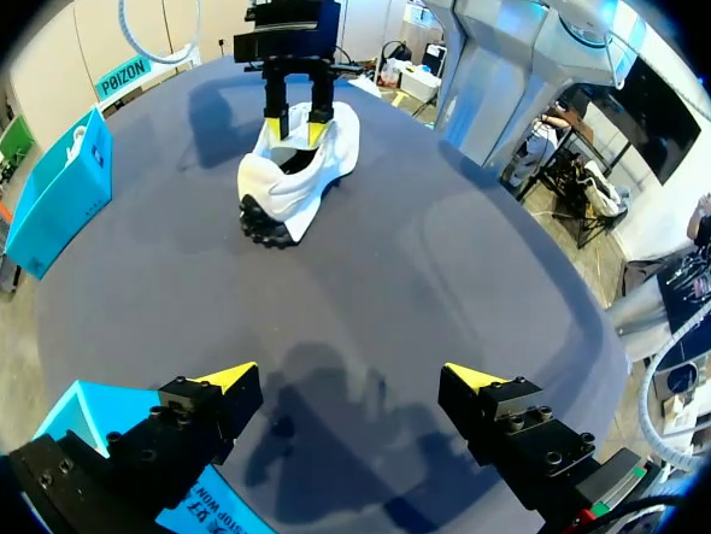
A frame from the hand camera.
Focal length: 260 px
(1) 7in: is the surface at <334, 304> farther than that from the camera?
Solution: Yes
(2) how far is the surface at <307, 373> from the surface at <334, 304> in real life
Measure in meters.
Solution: About 0.085m
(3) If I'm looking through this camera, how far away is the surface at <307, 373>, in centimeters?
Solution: About 25.4cm
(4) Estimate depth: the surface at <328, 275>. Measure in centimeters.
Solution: About 30.7cm
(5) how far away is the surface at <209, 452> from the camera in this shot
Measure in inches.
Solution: About 2.1in
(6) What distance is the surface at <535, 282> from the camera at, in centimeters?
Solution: About 33.8cm
